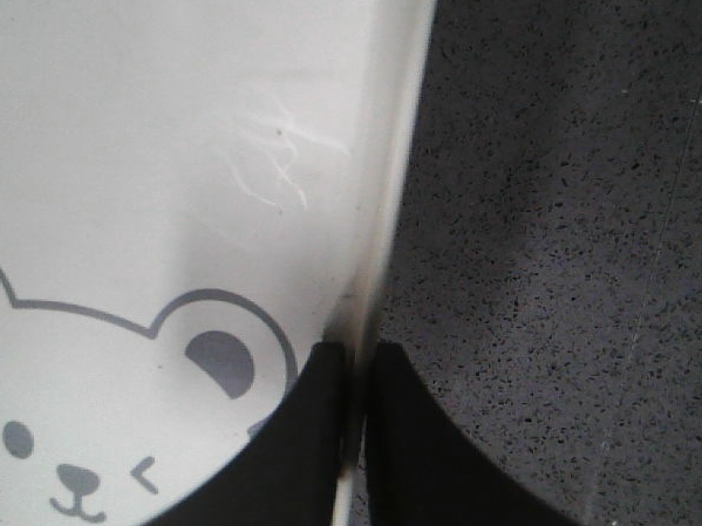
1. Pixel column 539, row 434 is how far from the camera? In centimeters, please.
28.2cm
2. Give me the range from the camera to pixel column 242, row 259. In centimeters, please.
12.9cm
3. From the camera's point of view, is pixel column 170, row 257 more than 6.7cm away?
yes
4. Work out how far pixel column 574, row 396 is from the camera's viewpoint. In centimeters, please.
28.0cm
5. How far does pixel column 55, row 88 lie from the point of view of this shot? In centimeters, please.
12.3cm
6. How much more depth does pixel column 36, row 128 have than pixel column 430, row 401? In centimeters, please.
3.5cm
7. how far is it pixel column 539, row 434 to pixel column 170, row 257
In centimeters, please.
21.6cm
